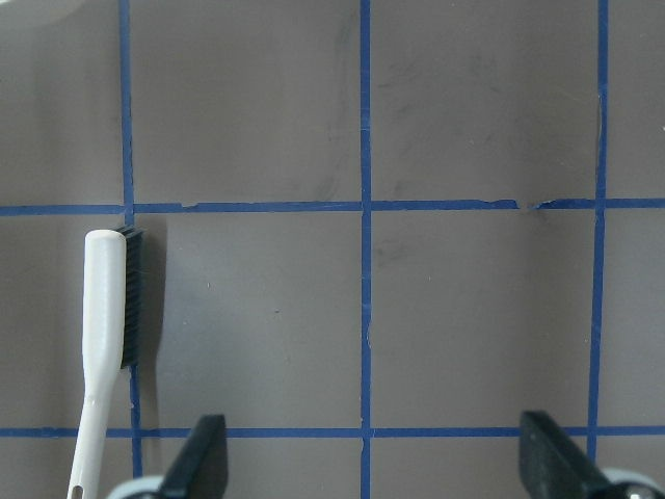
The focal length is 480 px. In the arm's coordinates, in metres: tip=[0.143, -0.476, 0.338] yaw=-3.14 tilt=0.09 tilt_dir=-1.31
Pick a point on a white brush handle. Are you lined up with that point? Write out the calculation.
White brush handle: pixel (105, 244)
Going straight down, the gripper lands at: (355, 302)
Offset right in the image ≈ -0.229 m
Offset up in the image ≈ 0.062 m
Image right, in the arm's axes = (cos(yaw), sin(yaw)) = (cos(-3.14), sin(-3.14)) = (-1.000, -0.002)
Image up, in the arm's axes = (-sin(yaw), cos(yaw)) = (0.002, -1.000)
Move = offset right × image right + offset up × image up = -0.229 × (-1.000, -0.002) + 0.062 × (0.002, -1.000) = (0.229, -0.062) m
Target = tip + move = (0.143, -0.476) + (0.229, -0.062) = (0.372, -0.538) m
Length of the move = √(0.229² + (-0.062)²) = 0.237 m
Lined up (within 0.02 m)? 0.237 ≥ 0.02, so no
